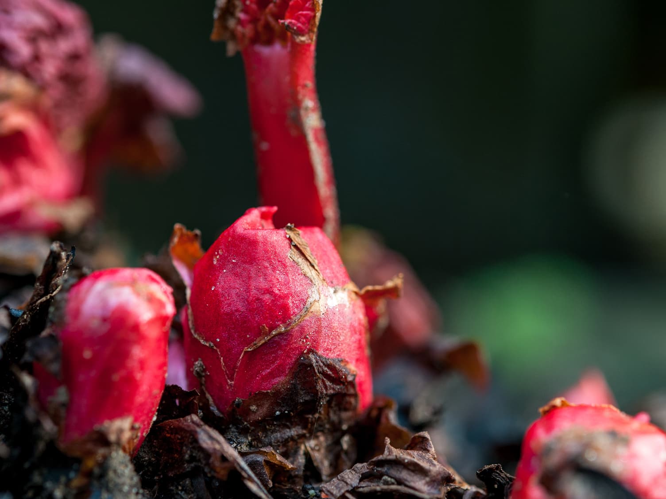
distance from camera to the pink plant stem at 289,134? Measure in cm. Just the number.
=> 20.5
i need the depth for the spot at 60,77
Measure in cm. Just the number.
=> 27.6
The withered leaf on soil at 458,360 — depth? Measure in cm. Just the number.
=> 27.2
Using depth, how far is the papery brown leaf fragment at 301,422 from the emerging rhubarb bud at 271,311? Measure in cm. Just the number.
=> 2.3
